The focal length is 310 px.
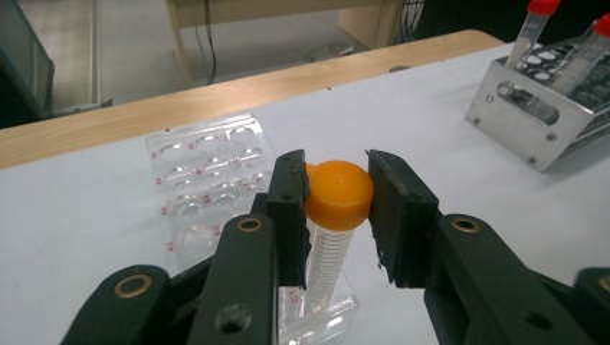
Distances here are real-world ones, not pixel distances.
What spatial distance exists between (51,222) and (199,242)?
0.557 ft

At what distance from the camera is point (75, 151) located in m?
0.332

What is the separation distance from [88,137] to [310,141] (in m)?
0.250

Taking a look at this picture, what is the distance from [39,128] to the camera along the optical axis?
1.168 ft

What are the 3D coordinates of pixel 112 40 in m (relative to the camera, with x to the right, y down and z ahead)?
(-1.221, -0.839, 1.973)

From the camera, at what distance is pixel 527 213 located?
27.4 centimetres

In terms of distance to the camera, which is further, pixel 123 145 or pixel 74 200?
pixel 123 145

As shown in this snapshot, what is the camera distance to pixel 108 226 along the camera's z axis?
24.8 centimetres

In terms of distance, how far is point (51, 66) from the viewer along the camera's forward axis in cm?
150.8

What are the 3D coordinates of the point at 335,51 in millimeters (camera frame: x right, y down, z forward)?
(200, -780, 2000)

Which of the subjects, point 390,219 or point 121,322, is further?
point 390,219

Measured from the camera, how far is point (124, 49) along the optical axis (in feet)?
6.231

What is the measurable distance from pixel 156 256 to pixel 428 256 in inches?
8.36

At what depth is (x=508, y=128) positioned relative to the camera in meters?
0.324

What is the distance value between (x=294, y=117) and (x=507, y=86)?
224mm

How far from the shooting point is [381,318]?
0.679ft

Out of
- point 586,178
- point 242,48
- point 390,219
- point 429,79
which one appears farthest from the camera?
point 242,48

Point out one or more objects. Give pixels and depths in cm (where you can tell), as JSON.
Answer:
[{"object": "clear rack", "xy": [209, 178]}, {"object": "orange-capped tube", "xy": [331, 216], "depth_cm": 9.6}]
